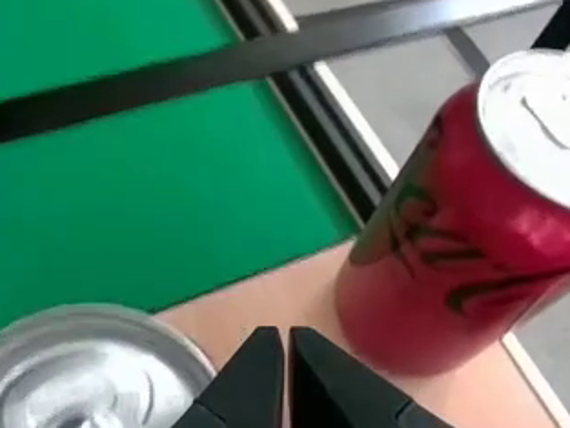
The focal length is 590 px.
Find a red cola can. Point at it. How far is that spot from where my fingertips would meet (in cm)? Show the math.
Where the fingertips would meet: at (296, 359), depth ≈ 10.9 cm
Red cola can: at (530, 184), depth ≈ 14.5 cm
Ahead = object depth - fingertip depth = 14.5 - 10.9 = 3.6 cm
Right of the fingertips ≈ 6.1 cm
Down from the fingertips ≈ -3.7 cm
Distance = √(ahead² + right² + down²) = √(3.6² + 6.1² + (-3.7)²) = 8.0 cm
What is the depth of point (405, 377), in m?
0.245
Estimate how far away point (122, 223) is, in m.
0.317
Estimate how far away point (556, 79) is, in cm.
16.4
